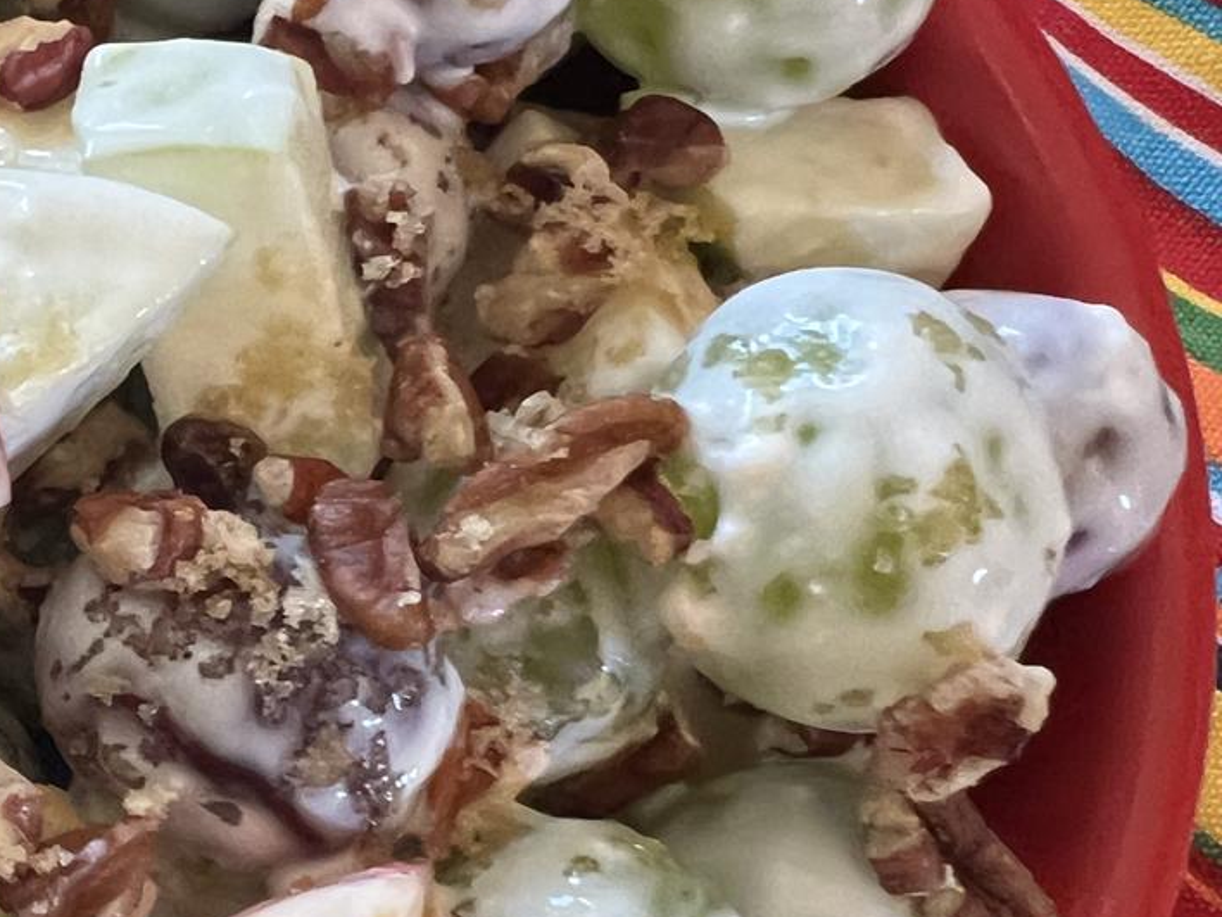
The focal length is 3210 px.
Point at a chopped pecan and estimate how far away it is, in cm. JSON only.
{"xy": [549, 484], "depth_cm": 20.6}
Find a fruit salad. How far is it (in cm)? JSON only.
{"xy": [171, 534], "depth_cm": 20.1}
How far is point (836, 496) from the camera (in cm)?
20.8
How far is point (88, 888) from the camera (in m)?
0.200
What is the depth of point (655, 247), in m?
0.221
